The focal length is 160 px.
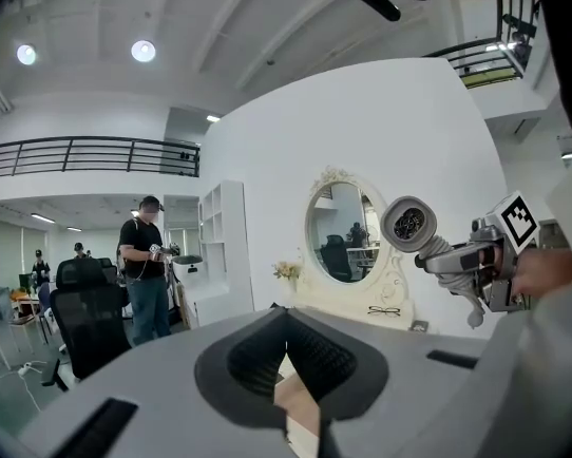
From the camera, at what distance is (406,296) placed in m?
0.601

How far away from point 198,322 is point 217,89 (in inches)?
226.21

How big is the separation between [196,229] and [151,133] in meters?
3.115

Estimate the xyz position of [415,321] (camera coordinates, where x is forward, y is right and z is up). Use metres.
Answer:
(0.549, 0.591, -0.416)

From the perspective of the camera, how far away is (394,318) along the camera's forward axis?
55.7 cm

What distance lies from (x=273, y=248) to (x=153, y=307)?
1.405 meters

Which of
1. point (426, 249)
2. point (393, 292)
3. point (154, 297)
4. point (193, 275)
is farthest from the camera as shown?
point (193, 275)

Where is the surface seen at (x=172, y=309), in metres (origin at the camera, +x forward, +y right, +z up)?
(2.032, -1.801, -1.290)

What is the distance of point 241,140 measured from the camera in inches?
68.22

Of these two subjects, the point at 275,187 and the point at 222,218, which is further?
the point at 222,218

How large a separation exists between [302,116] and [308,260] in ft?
3.421

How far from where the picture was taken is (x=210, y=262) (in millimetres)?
1879

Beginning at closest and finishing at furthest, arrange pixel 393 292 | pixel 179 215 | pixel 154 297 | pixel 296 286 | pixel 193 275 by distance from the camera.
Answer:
1. pixel 393 292
2. pixel 296 286
3. pixel 154 297
4. pixel 193 275
5. pixel 179 215

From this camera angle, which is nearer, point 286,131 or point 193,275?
point 286,131

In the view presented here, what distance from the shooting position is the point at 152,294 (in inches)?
48.24

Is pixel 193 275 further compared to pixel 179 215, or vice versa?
pixel 179 215

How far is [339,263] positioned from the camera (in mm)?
873

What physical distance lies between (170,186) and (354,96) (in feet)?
11.488

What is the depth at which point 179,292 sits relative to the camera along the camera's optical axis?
1.911m

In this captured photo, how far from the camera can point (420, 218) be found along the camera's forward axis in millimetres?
159

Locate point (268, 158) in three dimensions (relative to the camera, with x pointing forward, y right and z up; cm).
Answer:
(134.1, -15.2, 62.5)

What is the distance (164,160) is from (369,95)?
4019 millimetres

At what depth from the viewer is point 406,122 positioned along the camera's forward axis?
58.5cm
